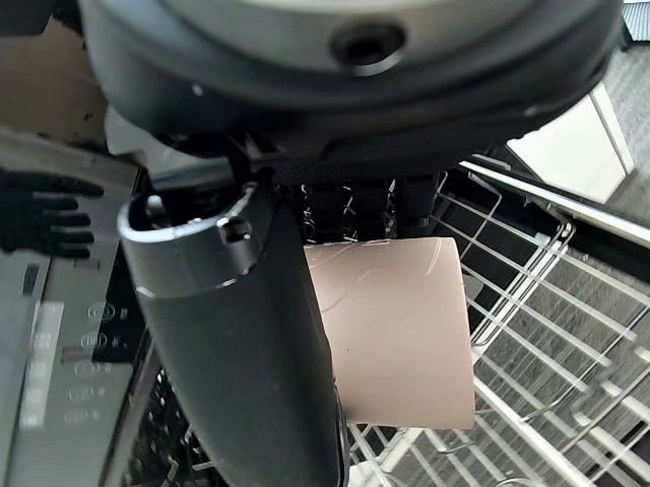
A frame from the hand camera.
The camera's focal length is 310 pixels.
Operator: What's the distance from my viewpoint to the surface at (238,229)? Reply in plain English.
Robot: The distance between the lens and the surface at (238,229) is 5.8 cm.
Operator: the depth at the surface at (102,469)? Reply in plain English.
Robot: In camera coordinates, the surface at (102,469) has a depth of 26.3 cm.
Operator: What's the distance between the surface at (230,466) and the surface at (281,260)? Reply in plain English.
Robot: The 3D distance between the surface at (230,466) and the surface at (281,260) comes to 5.6 cm.
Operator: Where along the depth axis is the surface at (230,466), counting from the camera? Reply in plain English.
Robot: The depth at the surface at (230,466) is 7.8 cm.
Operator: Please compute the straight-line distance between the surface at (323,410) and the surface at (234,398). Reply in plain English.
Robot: The straight-line distance between the surface at (323,410) and the surface at (234,398) is 2.8 cm.
